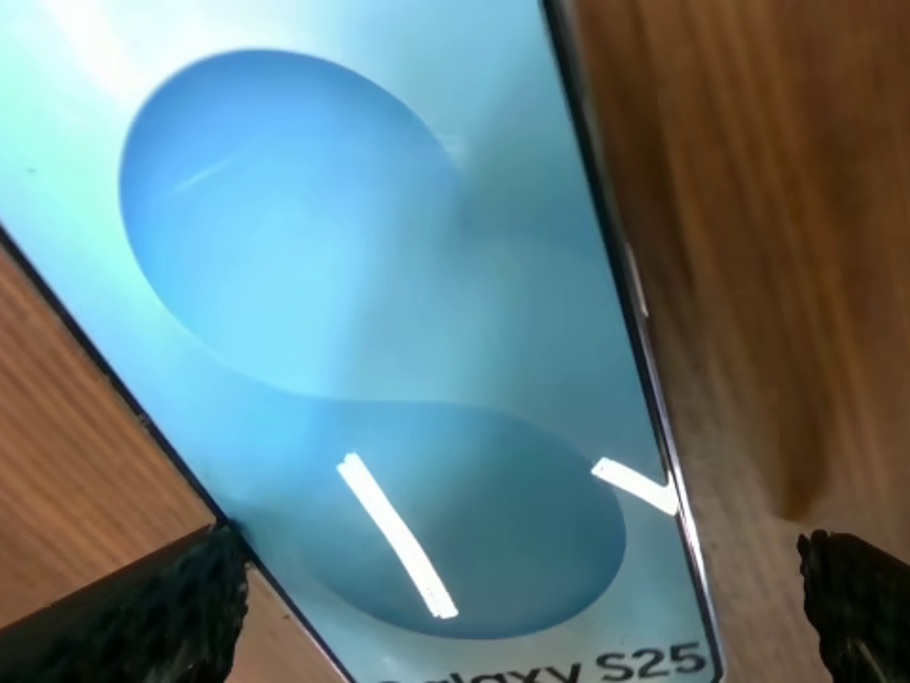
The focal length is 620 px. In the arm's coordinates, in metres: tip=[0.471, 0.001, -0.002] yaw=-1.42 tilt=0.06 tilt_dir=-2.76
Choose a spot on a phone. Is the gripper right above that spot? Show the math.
Phone: pixel (281, 183)
Where the gripper would land: (532, 545)
Error right in the picture ≈ -0.029 m
Error up in the picture ≈ 0.058 m
Picture right, in the arm's axes = (cos(yaw), sin(yaw)) = (cos(-1.42), sin(-1.42)) = (0.150, -0.989)
Picture up, in the arm's axes = (-sin(yaw), cos(yaw)) = (0.989, 0.150)
Move = error right · picture right + error up · picture up = -0.029 · (0.150, -0.989) + 0.058 · (0.989, 0.150) = (0.053, 0.037) m
Target = tip + move = (0.471, 0.001) + (0.053, 0.037) = (0.524, 0.038) m
Distance to move = √(0.053² + 0.037²) = 0.065 m
Lined up (within 0.02 m)? 0.065 ≥ 0.02, so no
